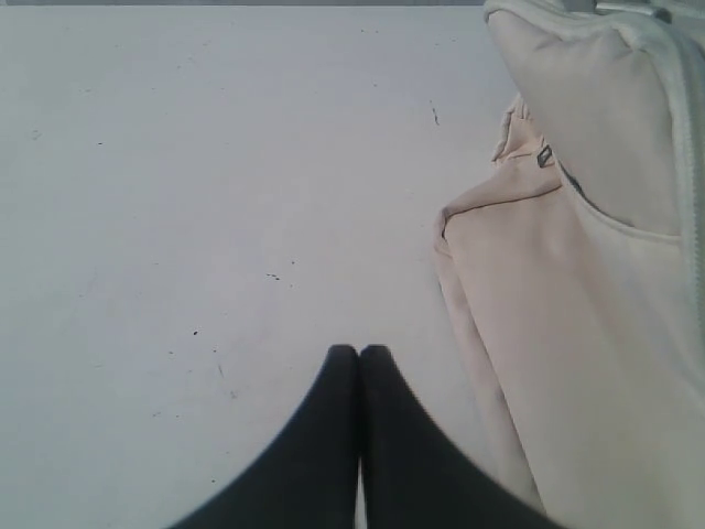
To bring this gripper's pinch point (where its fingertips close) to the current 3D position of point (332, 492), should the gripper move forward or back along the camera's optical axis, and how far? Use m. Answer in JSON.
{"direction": "back", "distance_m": 0.053}

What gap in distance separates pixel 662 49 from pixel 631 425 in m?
0.16

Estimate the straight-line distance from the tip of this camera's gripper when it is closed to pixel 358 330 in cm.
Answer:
17.6

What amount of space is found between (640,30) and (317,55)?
0.44 metres

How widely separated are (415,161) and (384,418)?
346 millimetres

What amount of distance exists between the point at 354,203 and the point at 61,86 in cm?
31.6

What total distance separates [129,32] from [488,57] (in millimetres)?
384

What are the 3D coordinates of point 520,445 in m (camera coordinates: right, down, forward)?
(0.075, 0.091, 0.241)

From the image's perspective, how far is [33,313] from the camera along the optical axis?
0.30m

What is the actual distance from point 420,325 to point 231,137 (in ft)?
0.78

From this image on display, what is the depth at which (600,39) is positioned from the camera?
0.17 meters

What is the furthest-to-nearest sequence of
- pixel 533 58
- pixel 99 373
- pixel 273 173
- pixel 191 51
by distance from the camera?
pixel 191 51 → pixel 273 173 → pixel 99 373 → pixel 533 58

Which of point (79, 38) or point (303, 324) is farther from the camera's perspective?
point (79, 38)

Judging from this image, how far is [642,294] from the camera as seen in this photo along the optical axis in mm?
166

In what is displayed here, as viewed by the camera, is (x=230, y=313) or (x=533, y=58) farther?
(x=230, y=313)

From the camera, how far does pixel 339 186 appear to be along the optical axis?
0.39 m

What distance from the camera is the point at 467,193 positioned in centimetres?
34.5

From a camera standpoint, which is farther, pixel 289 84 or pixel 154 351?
pixel 289 84

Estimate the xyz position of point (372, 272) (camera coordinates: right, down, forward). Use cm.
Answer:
(1.3, 2.0, 32.8)

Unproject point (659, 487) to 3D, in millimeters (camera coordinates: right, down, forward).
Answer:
(120, 96, 213)

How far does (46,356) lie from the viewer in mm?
283

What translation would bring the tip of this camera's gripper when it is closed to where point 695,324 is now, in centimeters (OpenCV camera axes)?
(8.7, -1.0, 2.2)

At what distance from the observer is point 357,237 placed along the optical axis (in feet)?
1.15

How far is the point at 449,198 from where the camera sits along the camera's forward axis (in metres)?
0.38

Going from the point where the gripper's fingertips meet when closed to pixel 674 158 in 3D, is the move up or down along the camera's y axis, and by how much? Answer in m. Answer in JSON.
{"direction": "up", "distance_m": 0.053}

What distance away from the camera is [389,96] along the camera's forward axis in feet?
1.61

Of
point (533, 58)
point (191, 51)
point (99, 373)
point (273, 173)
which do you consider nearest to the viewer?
point (533, 58)
